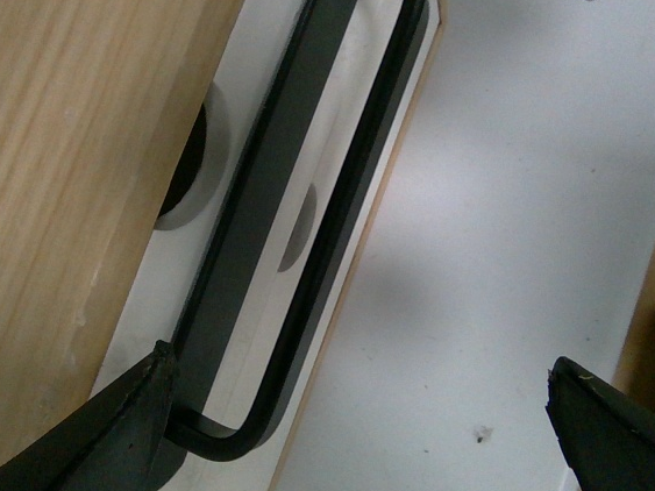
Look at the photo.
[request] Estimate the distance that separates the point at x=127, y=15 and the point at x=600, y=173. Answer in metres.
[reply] 0.265 m
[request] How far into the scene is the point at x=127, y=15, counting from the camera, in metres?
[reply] 0.113 m
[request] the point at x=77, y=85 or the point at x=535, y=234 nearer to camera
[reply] the point at x=77, y=85
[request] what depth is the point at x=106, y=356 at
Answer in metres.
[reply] 0.108 m
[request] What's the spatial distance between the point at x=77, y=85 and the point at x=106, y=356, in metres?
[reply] 0.069 m
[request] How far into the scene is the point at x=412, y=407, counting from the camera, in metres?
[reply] 0.284 m
